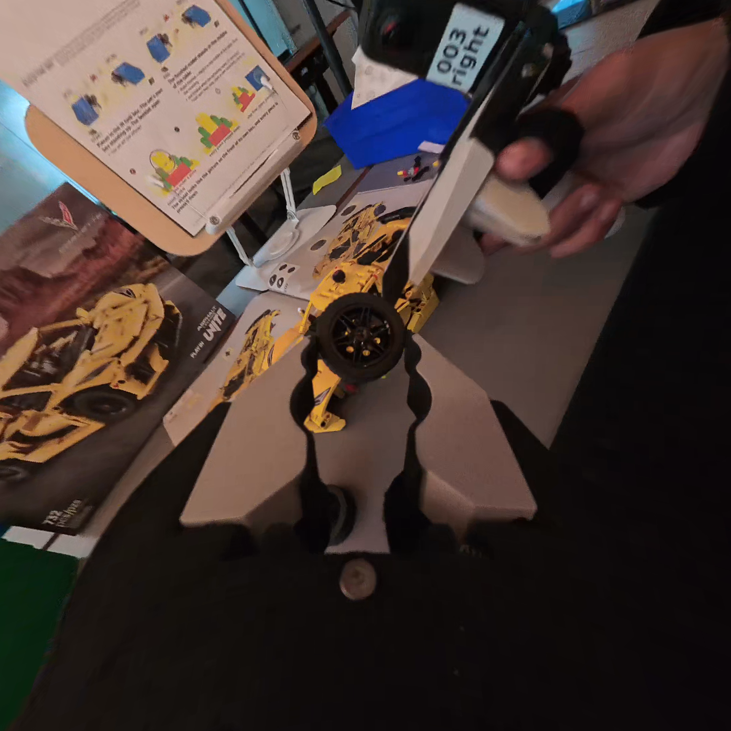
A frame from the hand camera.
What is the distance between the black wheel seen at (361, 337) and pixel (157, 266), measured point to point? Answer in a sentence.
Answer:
The direct distance between the black wheel seen at (361, 337) and pixel (157, 266) works out to 45.2 cm.
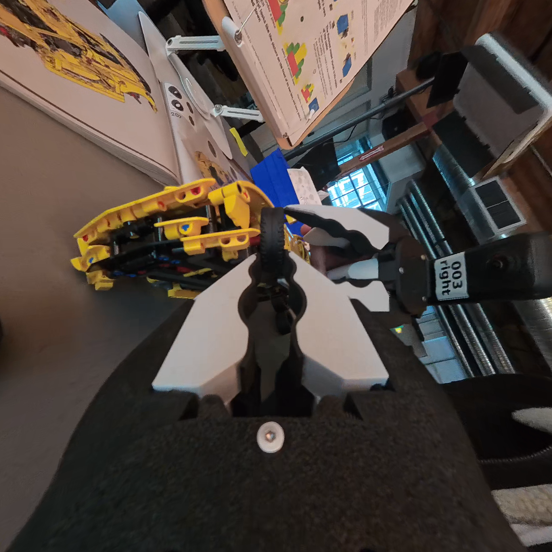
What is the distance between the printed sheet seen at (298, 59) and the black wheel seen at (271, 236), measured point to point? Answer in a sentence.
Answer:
The direct distance between the printed sheet seen at (298, 59) and the black wheel seen at (271, 236) works out to 45.0 cm.
